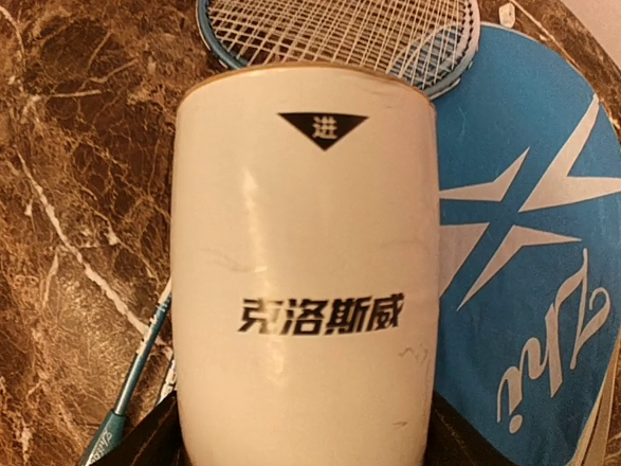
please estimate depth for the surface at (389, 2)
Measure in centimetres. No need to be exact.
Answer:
Somewhere near 24 cm.
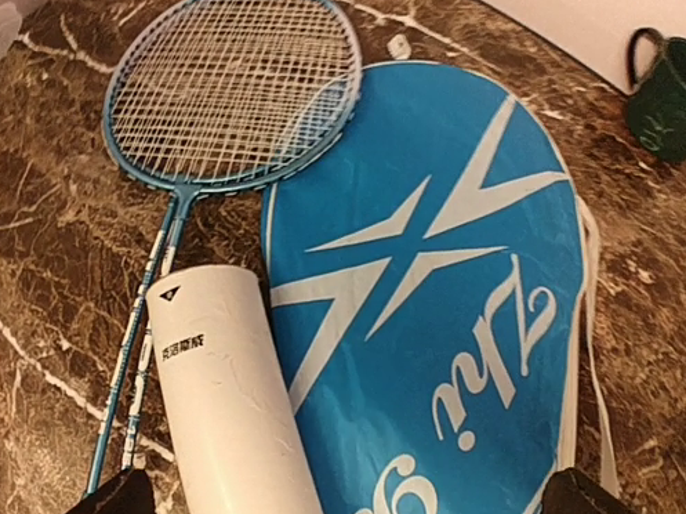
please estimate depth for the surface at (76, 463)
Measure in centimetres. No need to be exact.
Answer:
Somewhere near 25 cm.
